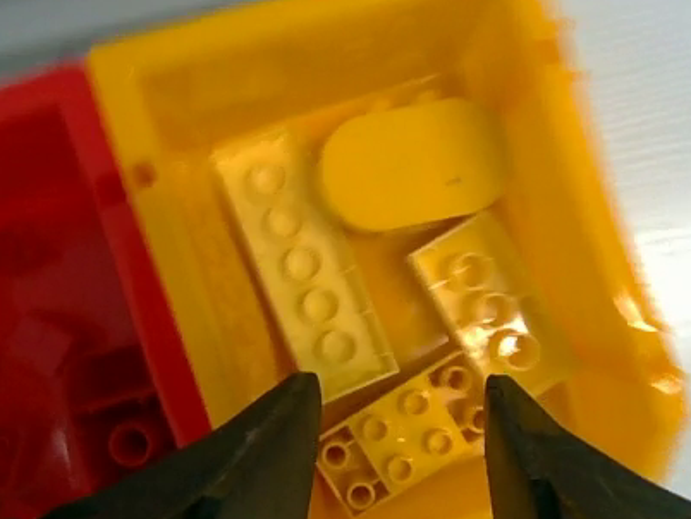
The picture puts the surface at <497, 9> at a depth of 17.9 cm.
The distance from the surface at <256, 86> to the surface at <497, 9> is 7.2 cm.
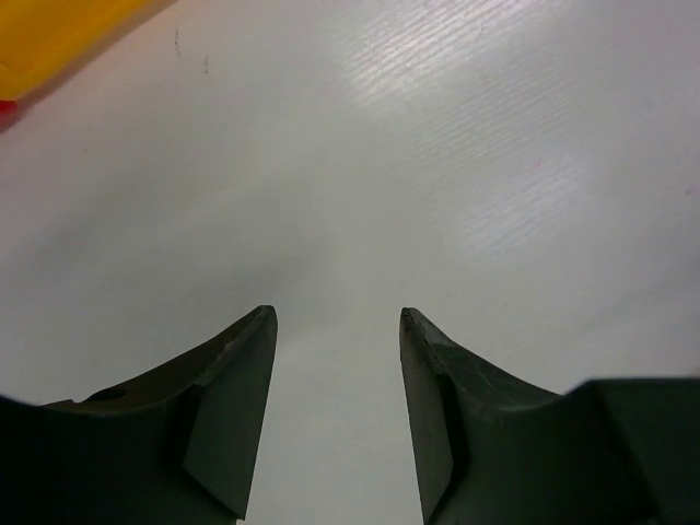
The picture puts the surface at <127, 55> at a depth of 20.6 cm.
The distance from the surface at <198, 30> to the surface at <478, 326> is 23.8 cm.
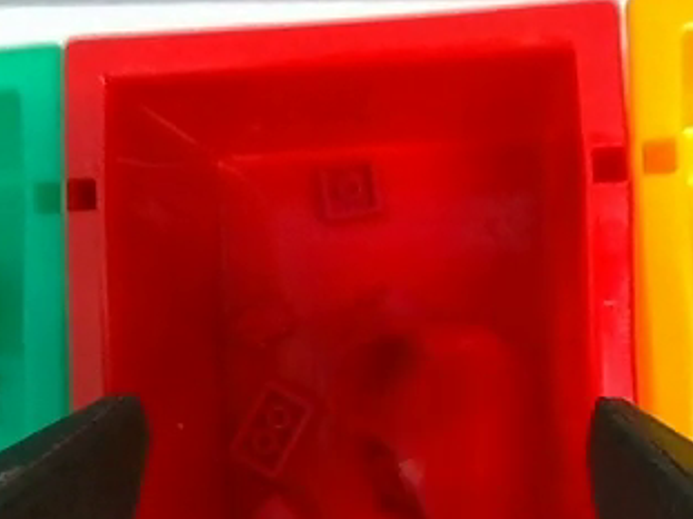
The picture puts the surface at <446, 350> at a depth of 24.3 cm.
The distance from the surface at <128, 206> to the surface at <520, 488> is 12.9 cm.
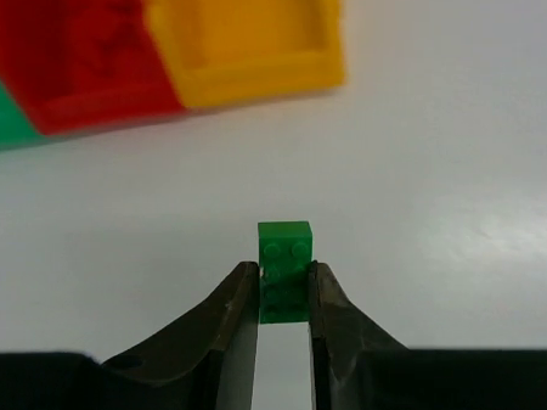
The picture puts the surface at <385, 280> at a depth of 33.7 cm.
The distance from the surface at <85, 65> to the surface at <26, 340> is 23.3 cm.
